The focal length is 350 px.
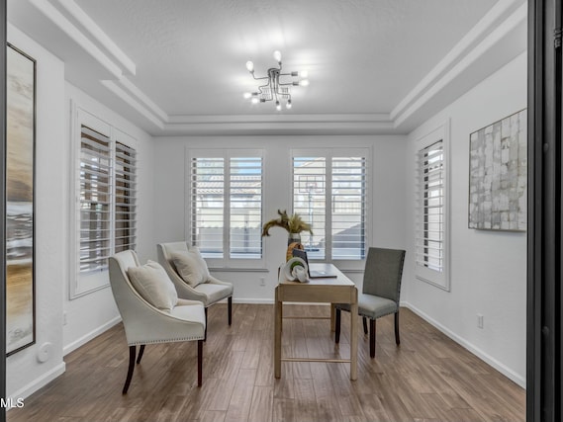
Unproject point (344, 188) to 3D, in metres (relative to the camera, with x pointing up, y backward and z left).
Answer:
(0.33, -5.17, -0.92)

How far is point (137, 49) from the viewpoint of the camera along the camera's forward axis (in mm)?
2926

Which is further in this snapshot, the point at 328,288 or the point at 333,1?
the point at 328,288

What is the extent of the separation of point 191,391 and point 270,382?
59 centimetres

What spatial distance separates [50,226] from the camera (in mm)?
2571

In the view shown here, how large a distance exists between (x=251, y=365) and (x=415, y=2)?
299 cm

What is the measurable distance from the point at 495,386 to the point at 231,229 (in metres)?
3.59

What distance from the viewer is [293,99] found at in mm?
4179

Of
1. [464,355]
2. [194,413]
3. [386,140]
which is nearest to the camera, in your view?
[194,413]

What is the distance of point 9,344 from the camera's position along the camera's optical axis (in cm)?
216

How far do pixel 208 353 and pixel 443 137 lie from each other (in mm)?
3389

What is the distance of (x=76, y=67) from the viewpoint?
112 inches

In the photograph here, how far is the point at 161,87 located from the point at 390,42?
7.82 feet

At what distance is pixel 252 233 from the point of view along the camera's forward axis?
5.18 meters

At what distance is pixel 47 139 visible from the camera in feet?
8.41

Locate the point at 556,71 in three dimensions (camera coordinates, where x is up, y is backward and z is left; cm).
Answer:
(41, -105, -80)

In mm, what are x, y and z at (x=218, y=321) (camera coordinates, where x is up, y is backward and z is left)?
(-1368, -4304, 785)

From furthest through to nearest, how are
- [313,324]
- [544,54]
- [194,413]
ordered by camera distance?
[313,324] > [194,413] > [544,54]

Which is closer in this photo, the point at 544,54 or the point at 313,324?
the point at 544,54

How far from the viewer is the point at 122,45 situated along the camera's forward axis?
285 cm

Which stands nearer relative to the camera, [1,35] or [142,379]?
[1,35]

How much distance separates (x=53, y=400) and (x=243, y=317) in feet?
7.78

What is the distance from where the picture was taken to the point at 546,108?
1081 millimetres
